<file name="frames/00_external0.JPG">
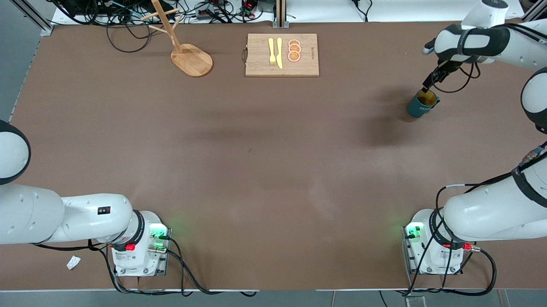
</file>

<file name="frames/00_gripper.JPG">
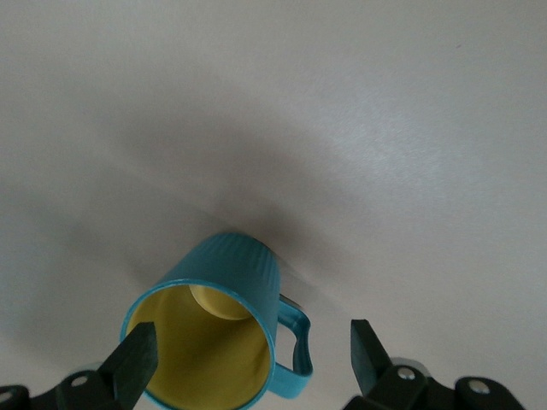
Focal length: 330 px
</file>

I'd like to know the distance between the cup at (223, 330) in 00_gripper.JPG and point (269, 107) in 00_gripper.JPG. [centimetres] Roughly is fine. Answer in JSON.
{"result_cm": 16}

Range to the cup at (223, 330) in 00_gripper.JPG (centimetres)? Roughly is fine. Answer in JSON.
{"result_cm": 24}

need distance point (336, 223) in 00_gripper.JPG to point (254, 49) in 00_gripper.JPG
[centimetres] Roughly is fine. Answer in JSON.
{"result_cm": 13}

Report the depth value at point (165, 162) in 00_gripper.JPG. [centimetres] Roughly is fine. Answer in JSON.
{"result_cm": 24}

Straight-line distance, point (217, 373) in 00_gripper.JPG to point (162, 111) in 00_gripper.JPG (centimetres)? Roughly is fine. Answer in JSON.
{"result_cm": 18}

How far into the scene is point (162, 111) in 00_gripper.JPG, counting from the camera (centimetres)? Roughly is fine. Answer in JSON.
{"result_cm": 23}

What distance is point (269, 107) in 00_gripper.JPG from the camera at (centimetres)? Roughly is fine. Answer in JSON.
{"result_cm": 23}

